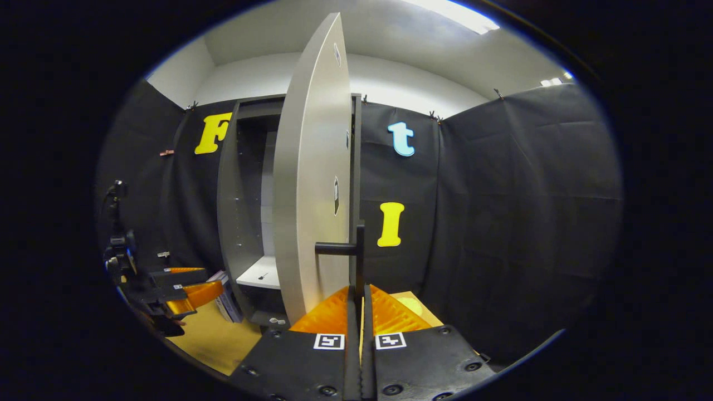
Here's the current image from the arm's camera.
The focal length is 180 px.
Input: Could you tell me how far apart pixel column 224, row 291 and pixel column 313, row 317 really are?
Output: 636 mm
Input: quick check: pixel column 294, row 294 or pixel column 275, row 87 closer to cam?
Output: pixel column 294, row 294
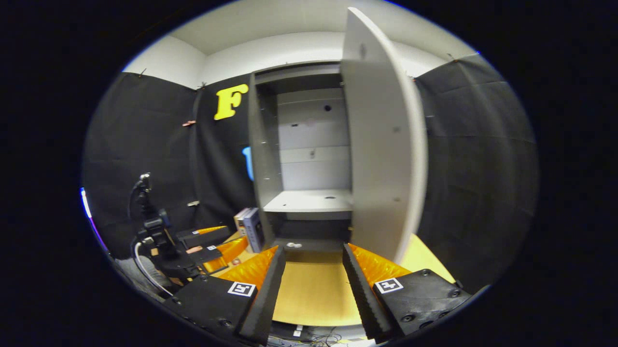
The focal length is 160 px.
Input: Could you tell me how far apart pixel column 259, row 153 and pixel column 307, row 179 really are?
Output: 315 mm
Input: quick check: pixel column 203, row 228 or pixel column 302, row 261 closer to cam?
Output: pixel column 302, row 261
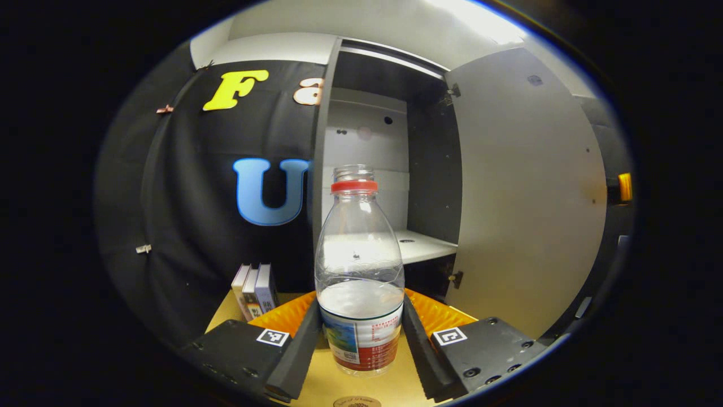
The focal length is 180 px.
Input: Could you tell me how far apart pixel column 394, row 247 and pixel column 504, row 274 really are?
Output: 368 mm
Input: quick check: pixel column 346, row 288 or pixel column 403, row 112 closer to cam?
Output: pixel column 346, row 288
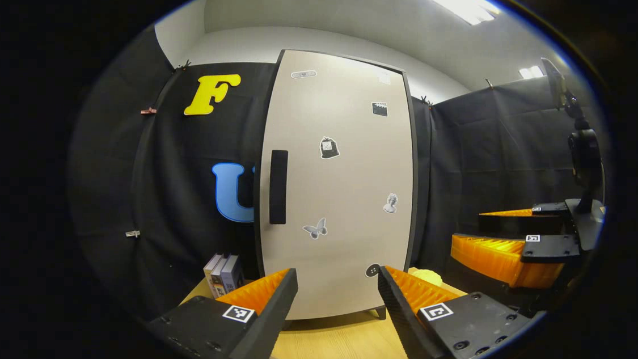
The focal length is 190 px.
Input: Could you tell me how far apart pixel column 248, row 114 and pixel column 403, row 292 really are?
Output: 980 mm
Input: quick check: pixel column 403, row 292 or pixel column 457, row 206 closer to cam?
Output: pixel column 403, row 292
